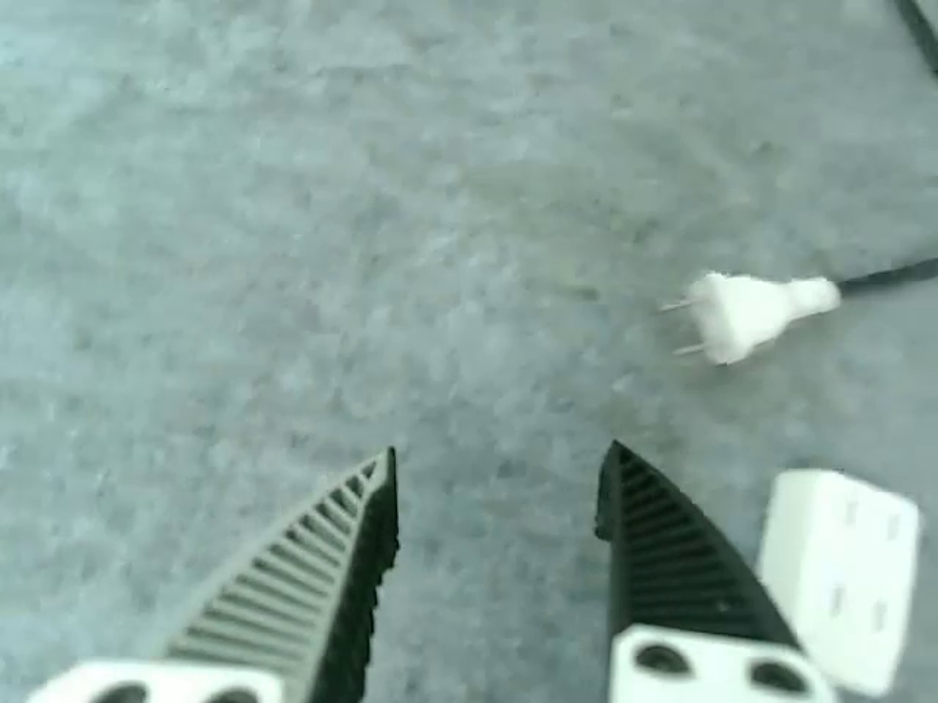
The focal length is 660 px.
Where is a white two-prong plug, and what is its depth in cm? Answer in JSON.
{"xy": [740, 314], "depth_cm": 17.5}
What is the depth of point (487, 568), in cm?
16.8
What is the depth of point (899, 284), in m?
0.198
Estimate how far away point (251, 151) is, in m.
0.176
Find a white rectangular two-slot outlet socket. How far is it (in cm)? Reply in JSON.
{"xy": [839, 557], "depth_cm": 16.2}
